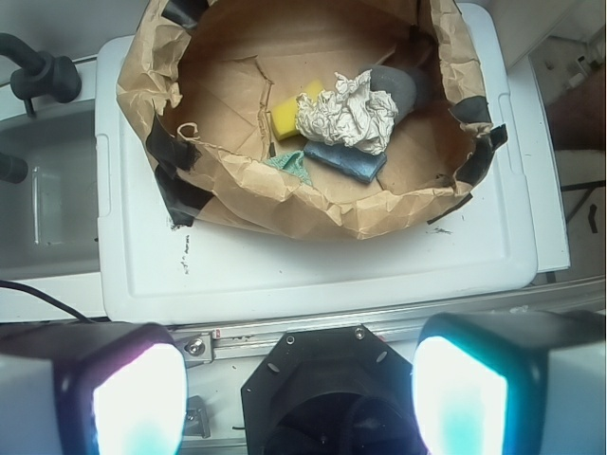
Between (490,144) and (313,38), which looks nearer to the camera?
(490,144)

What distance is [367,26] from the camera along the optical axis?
298mm

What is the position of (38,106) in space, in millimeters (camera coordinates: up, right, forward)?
(137, -272, 316)

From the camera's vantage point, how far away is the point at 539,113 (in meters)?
0.296

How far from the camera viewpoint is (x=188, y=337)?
0.282m

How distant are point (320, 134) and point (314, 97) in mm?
73

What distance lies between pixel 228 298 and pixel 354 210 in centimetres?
15.0

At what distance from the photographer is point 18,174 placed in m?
0.312

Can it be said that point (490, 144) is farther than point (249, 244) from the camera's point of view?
No

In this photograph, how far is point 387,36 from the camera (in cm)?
30.0

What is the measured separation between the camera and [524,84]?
29.8 centimetres

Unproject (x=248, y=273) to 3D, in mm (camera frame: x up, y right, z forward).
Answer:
(-38, -36, 288)

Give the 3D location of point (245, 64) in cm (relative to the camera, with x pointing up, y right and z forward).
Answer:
(16.6, -4.3, 30.5)

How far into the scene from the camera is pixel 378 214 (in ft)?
0.654

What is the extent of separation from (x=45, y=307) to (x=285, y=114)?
11.77 inches

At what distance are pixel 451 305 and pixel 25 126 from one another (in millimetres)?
478

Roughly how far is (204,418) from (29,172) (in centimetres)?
30.9

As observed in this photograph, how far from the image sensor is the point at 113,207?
0.295m

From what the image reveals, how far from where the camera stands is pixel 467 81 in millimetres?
194

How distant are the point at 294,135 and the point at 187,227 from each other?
13.1 centimetres
